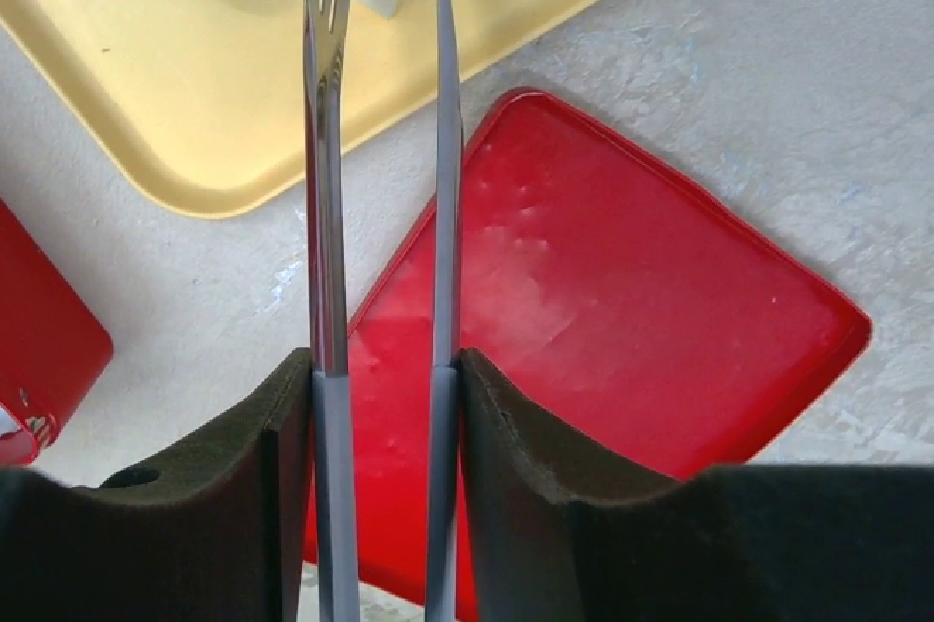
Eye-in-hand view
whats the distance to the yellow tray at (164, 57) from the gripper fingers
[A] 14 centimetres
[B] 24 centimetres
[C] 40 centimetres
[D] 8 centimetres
A
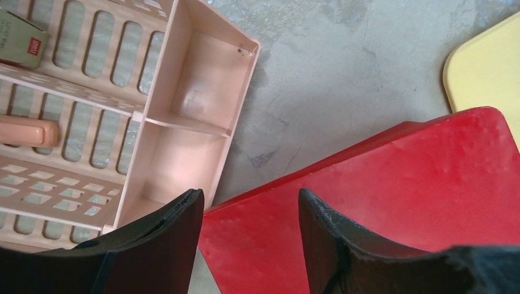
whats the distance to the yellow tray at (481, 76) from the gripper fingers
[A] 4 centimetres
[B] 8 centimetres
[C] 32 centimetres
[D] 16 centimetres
C
